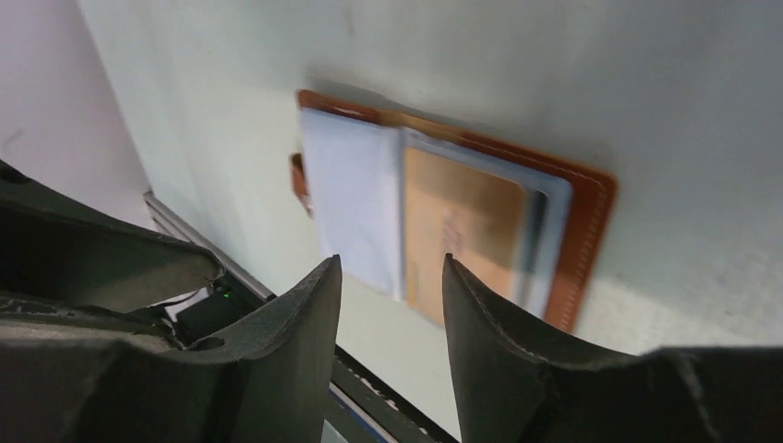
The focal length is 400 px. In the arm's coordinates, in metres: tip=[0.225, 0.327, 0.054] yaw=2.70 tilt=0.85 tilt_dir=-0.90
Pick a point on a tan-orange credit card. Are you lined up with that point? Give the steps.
Tan-orange credit card: pixel (465, 207)
Spot straight below the gripper: (442, 235)
Offset right in the image ≈ 0.010 m
Offset up in the image ≈ 0.018 m
Image right, in the arm's axes = (cos(yaw), sin(yaw)) = (cos(2.70), sin(2.70)) = (-0.904, 0.427)
Image up, in the arm's axes = (-sin(yaw), cos(yaw)) = (-0.427, -0.904)
Move = offset right × image right + offset up × image up = 0.010 × (-0.904, 0.427) + 0.018 × (-0.427, -0.904) = (-0.017, -0.012) m
Target = tip + move = (0.225, 0.327) + (-0.017, -0.012) = (0.208, 0.315) m
Distance to move = √((-0.017)² + (-0.012)²) = 0.021 m
Lined up (within 0.02 m)? 0.021 ≥ 0.02, so no
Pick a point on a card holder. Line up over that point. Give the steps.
Card holder: pixel (594, 184)
Spot straight below the gripper: (442, 235)
Offset right in the image ≈ 0.050 m
Offset up in the image ≈ 0.039 m
Image right, in the arm's axes = (cos(yaw), sin(yaw)) = (cos(2.70), sin(2.70)) = (-0.904, 0.427)
Image up, in the arm's axes = (-sin(yaw), cos(yaw)) = (-0.427, -0.904)
Move = offset right × image right + offset up × image up = 0.050 × (-0.904, 0.427) + 0.039 × (-0.427, -0.904) = (-0.062, -0.014) m
Target = tip + move = (0.225, 0.327) + (-0.062, -0.014) = (0.163, 0.313) m
Distance to move = √((-0.062)² + (-0.014)²) = 0.064 m
Lined up before the move (within 0.02 m)? 0.064 ≥ 0.02, so no
